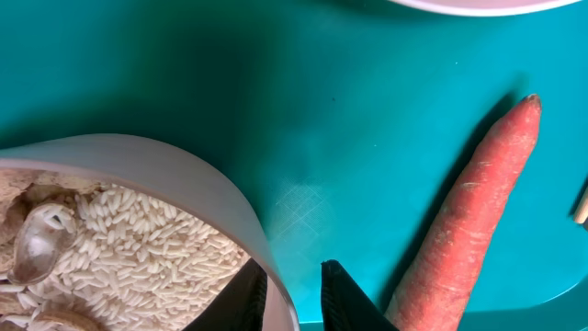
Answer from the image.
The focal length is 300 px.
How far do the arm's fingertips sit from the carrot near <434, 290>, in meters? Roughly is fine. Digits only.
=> 0.07
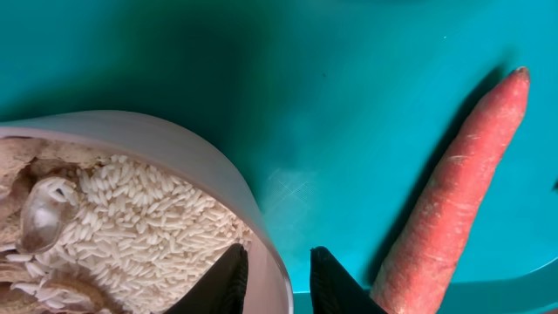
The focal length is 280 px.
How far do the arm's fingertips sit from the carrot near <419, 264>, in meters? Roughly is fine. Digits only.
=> 0.07
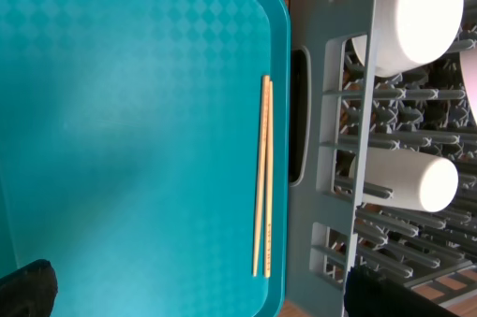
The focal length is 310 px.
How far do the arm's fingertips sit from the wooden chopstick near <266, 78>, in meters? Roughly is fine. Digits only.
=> 0.28
